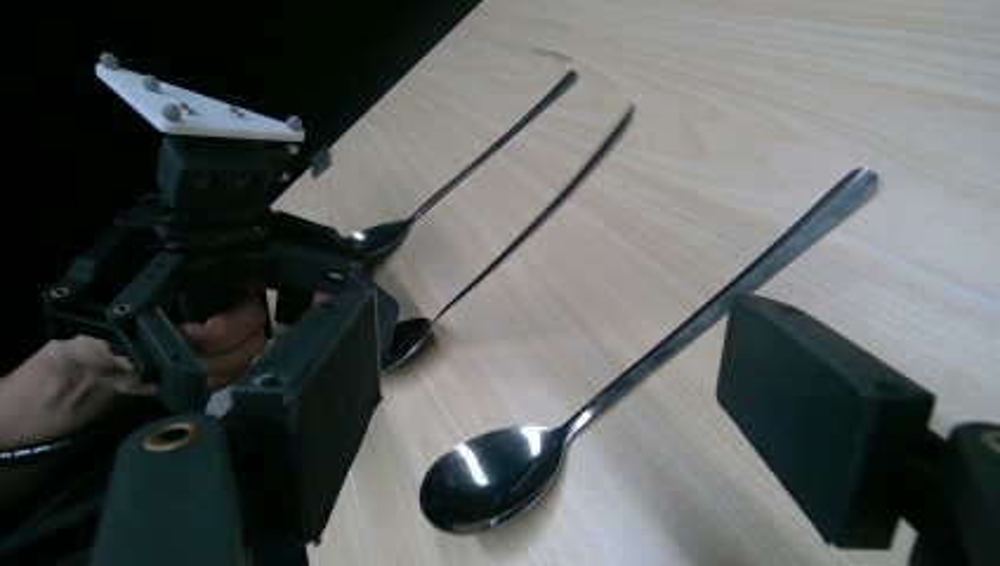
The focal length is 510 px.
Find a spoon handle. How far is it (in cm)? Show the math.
Position in the image: (847, 194)
Edge pixels: (579, 430), (872, 173)
Apparent size = √((872 − 579)² + (430 − 173)²) = 390 px
Physical size ≈ 12.9 cm
Depth = focal length × physical size / apparent size = 510 × 12.9 / 390 = 16.9 cm
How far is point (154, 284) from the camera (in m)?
0.20
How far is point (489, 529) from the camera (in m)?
0.17
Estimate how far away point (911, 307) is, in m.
0.14
